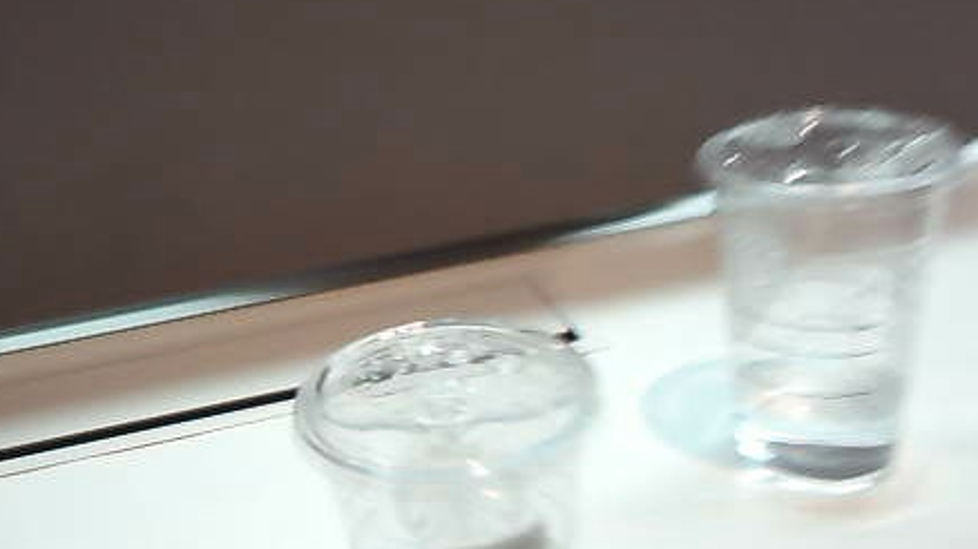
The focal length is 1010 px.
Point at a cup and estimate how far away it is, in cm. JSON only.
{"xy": [829, 193], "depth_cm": 37.7}
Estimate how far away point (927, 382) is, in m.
0.512
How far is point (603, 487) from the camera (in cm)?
46.9
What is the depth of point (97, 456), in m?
0.558
